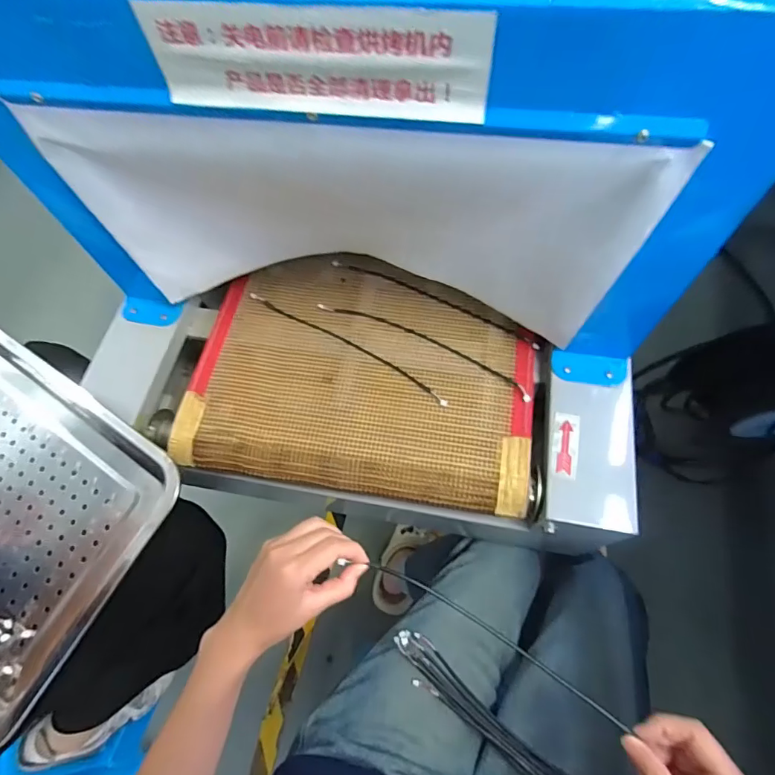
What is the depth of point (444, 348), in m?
0.549
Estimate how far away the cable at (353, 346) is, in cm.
55.7
